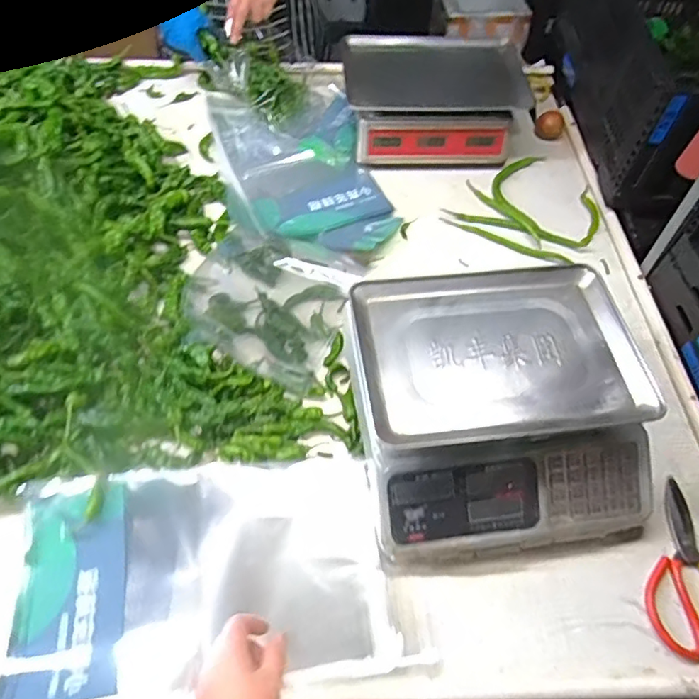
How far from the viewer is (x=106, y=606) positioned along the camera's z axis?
2.070ft

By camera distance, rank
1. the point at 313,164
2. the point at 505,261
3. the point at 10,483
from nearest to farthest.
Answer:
1. the point at 10,483
2. the point at 505,261
3. the point at 313,164

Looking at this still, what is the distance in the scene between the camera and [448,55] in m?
1.098

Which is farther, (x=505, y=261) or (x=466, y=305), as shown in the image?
(x=505, y=261)

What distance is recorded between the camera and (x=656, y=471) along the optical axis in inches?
29.81

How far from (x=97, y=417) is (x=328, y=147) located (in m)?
0.703

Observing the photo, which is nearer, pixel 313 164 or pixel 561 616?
pixel 561 616

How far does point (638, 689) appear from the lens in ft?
1.938

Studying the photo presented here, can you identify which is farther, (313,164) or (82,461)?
(313,164)

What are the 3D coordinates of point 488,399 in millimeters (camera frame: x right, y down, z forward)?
(163, 59, 660)

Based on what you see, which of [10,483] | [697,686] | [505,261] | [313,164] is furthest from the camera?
[313,164]

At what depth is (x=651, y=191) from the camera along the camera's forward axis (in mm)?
1031

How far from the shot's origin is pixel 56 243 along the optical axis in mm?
855

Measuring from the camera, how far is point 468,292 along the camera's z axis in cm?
74.7

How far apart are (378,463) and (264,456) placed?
160 millimetres

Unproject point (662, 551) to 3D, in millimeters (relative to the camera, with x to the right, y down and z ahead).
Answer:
(379, 245, 680)

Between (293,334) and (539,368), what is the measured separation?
356mm

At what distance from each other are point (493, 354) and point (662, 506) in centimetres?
28.9

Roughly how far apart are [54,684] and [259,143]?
989mm

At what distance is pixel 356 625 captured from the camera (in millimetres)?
628

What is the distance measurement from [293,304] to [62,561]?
1.533 feet

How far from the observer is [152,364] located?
779 mm

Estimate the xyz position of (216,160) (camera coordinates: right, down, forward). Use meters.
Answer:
(-0.257, -0.365, 1.082)
